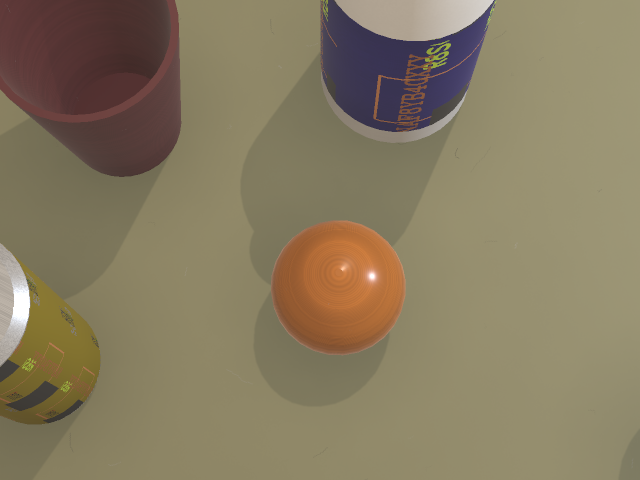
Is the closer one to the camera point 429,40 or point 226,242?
point 429,40

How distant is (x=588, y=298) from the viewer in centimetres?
51.4

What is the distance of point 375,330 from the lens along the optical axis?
1.540ft

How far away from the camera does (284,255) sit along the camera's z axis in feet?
1.56

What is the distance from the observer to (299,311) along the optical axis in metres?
0.47

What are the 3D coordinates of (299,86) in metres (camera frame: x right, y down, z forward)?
(-0.009, -0.071, 0.539)

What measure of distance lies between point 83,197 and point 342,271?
13.7 cm

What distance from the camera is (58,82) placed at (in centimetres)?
50.8

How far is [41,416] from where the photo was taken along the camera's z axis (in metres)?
0.47

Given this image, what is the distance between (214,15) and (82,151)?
0.11m

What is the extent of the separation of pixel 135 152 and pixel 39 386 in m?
0.11

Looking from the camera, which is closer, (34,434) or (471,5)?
(471,5)

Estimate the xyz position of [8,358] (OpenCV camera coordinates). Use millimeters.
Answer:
(-101, 38, 378)

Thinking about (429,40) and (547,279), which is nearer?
(429,40)

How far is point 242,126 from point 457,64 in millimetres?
118

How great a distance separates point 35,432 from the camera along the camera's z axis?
0.50 metres

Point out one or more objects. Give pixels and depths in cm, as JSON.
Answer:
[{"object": "ball", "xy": [338, 287], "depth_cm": 45.8}]

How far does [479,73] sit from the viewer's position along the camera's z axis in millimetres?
540
